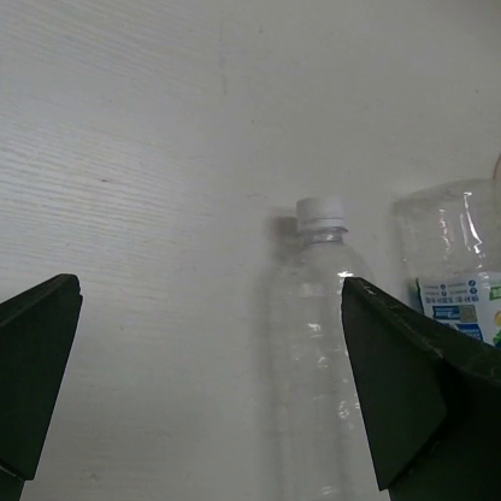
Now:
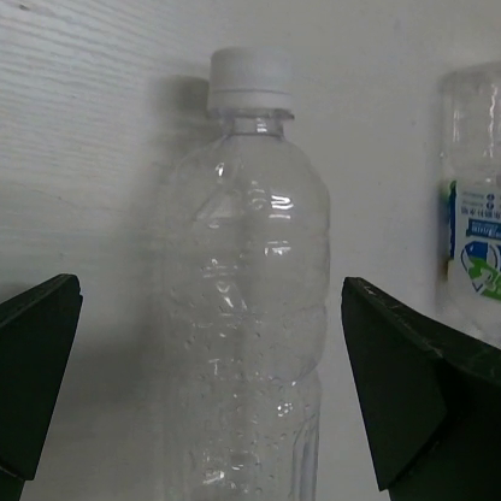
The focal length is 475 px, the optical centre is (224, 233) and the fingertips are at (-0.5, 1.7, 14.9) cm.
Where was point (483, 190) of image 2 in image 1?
[437, 282]
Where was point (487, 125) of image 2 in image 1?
[430, 234]
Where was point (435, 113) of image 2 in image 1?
[392, 229]
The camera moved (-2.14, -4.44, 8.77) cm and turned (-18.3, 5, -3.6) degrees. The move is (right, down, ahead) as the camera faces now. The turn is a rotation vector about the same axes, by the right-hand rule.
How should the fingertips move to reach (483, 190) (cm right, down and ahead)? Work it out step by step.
In image 1: (437, 282)
Lens distortion: small
Without the rotation = (437, 282) rotated by (18.3, -5, 3.6) degrees = (393, 141)
Parallax in x = 393 − 483 = -90 px
Pixels from centre = 393 − 224 = 169 px
Depth = (focal length × move right − pixels from centre × move ahead) ÷ parallax = (475 × (-2.14) − 169 × 8.77) ÷ (-90) = (-1016.5 − 1482.13) ÷ (-90) = -2498.63 ÷ (-90) = 27.8 cm
Right of the camera = (x − centre x) × depth ÷ focal length = (483 − 224) × 27.8 ÷ 475 = 15.2 cm
Down from the camera = (y − centre y) × depth ÷ focal length = (190 − 233) × 27.8 ÷ 475 = -2.5 cm
From the fingertips = (right, down, depth) − fingertips = (15.2, -2.5, 27.8) − (-0.5, 1.7, 14.9) = (15.7, -4.2, 12.9) cm
Would the fingertips close on that exact spot? no
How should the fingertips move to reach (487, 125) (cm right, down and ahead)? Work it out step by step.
In image 1: (430, 234)
Lens distortion: small
Without the rotation = (430, 234) rotated by (18.3, -5, 3.6) degrees = (395, 92)
Parallax in x = 395 − 487 = -92 px
Pixels from centre = 395 − 224 = 171 px
Depth = (focal length × move right − pixels from centre × move ahead) ÷ parallax = (475 × (-2.14) − 171 × 8.77) ÷ (-92) = (-1016.5 − 1499.67) ÷ (-92) = -2516.17 ÷ (-92) = 27.3 cm
Right of the camera = (x − centre x) × depth ÷ focal length = (487 − 224) × 27.3 ÷ 475 = 15.1 cm
Down from the camera = (y − centre y) × depth ÷ focal length = (125 − 233) × 27.3 ÷ 475 = -6.2 cm
From the fingertips = (right, down, depth) − fingertips = (15.1, -6.2, 27.3) − (-0.5, 1.7, 14.9) = (15.6, -7.9, 12.4) cm
Would the fingertips close on that exact spot? no
